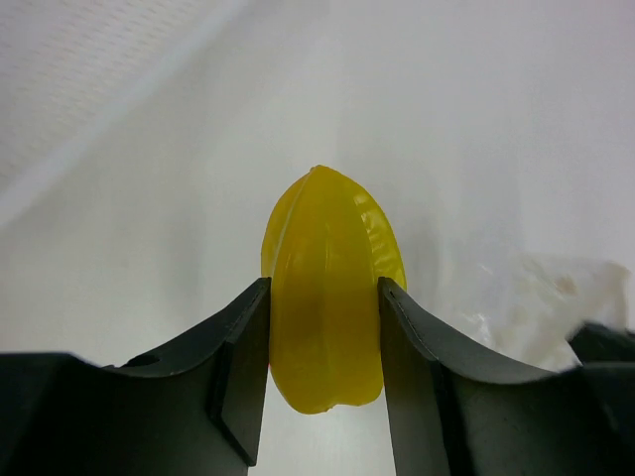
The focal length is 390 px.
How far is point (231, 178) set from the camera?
0.342 meters

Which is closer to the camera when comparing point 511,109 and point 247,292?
point 247,292

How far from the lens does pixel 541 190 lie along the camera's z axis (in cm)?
44.9

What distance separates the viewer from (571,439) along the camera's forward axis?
0.121 ft

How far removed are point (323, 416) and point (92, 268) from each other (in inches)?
8.90

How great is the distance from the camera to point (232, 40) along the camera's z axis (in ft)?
1.190

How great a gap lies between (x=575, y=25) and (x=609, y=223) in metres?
0.271

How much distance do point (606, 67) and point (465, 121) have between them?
0.862 feet

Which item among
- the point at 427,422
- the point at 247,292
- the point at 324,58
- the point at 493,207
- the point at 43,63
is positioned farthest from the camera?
the point at 493,207

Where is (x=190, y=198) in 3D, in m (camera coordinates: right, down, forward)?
(-0.112, -0.034, 0.329)

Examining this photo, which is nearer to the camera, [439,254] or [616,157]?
[439,254]

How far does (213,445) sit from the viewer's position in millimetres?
74

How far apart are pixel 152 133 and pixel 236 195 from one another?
3.45 inches

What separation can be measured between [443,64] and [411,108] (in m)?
0.074

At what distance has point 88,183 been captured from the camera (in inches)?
12.09

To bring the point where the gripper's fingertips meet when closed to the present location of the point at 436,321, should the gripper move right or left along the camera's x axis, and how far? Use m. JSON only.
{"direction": "right", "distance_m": 0.028}

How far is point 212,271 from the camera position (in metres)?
0.326

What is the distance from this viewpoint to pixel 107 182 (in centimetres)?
31.1

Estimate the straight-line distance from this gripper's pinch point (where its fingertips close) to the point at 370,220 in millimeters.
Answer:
32

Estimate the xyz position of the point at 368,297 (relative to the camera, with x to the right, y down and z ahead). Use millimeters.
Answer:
(16, 20, 131)

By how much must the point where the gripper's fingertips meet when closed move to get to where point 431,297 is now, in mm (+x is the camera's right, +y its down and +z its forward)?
(107, 40, 235)

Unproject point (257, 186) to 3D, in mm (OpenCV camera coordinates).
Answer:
(-58, -46, 348)

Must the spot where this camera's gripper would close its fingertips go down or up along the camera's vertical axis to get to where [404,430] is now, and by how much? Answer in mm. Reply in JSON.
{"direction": "down", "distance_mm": 30}

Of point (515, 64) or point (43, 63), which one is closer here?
point (43, 63)

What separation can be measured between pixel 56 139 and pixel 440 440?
346mm

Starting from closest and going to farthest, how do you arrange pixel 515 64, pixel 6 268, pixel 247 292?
1. pixel 247 292
2. pixel 6 268
3. pixel 515 64

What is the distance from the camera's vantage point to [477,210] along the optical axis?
417 mm
